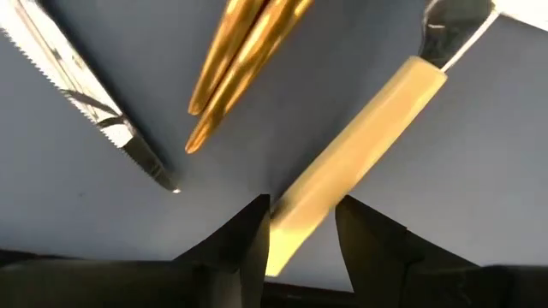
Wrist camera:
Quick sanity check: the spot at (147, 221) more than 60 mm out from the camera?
Yes.
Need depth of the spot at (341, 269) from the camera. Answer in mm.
164
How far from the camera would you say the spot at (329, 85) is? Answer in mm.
90
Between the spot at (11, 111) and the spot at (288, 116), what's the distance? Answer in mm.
93
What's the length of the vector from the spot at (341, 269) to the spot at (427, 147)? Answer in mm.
92
